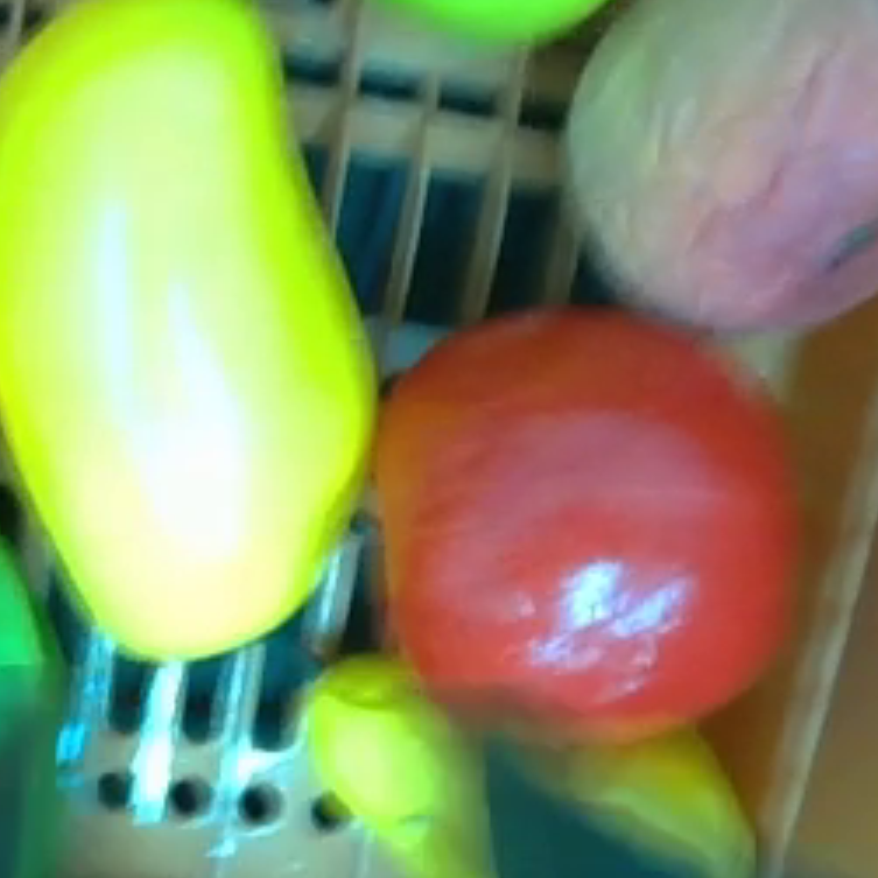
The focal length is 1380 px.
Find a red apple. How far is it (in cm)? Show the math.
Pixel: (578, 473)
Endpoints: (567, 311), (608, 735)
Size in the image = sqrt((608 - 567)**2 + (735 - 311)**2) = 426 px
Real size ~ 7.2 cm
Distance = focal length * real size / size in the image = 1380 * 7.2 / 426 = 23.3 cm
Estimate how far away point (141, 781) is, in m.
0.299
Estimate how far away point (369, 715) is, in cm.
27.7
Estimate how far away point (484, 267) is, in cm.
27.5
